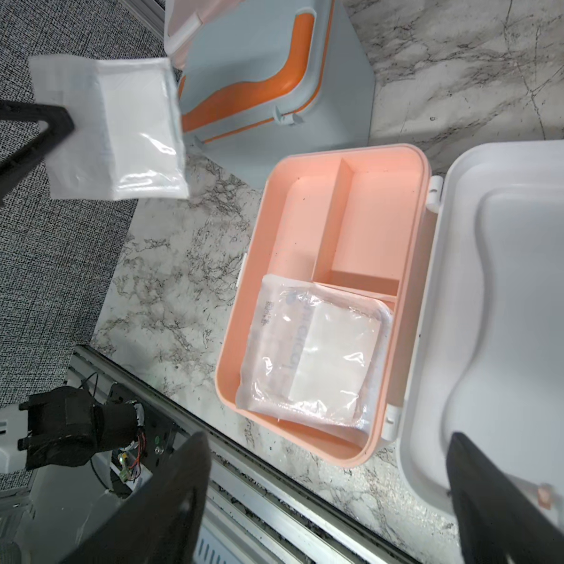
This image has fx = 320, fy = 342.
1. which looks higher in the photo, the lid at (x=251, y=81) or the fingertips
The lid at (x=251, y=81) is higher in the photo.
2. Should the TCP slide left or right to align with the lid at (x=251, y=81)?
Pretty sure it's left.
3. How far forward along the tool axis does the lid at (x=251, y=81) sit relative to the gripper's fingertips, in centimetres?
It's 32 cm.
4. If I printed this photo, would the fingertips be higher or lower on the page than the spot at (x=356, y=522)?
The fingertips are higher in the photo.
